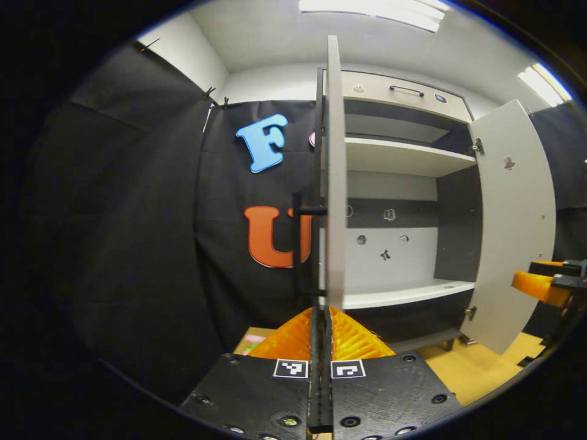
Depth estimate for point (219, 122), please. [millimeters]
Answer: 837 mm
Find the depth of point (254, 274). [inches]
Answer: 31.8 in
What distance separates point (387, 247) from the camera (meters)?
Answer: 0.630 m
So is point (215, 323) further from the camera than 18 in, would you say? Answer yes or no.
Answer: Yes
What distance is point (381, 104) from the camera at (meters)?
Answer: 0.377 m
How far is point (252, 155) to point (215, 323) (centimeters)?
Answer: 94.5 cm
